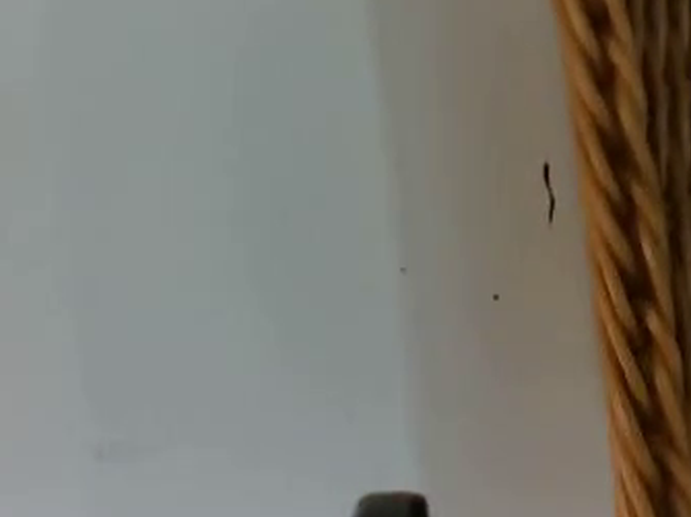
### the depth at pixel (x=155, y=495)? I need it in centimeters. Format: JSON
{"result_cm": 26.4}

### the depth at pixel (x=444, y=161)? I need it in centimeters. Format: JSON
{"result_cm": 27.9}

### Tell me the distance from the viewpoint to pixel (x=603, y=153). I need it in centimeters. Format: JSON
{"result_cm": 22.7}

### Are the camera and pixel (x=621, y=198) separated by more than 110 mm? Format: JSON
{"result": true}

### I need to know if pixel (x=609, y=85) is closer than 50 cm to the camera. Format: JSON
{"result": true}

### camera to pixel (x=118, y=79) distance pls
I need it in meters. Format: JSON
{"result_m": 0.271}

